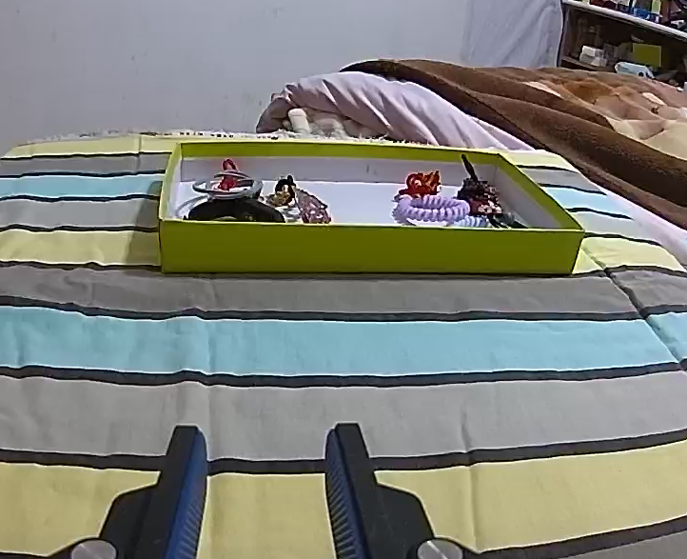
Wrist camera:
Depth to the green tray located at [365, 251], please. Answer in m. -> The depth of the green tray located at [365, 251] is 0.351 m.
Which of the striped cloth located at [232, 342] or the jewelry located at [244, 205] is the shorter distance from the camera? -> Of the two, the striped cloth located at [232, 342] and the jewelry located at [244, 205], the one nearest the camera is the striped cloth.
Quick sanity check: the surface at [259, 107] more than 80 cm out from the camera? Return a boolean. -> True
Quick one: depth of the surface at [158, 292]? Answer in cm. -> Seen from the camera, the surface at [158, 292] lies at a depth of 31.7 cm.
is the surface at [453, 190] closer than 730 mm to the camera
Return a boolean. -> True
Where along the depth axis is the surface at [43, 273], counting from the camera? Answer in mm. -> Along the camera's viewing axis, the surface at [43, 273] is 318 mm out.
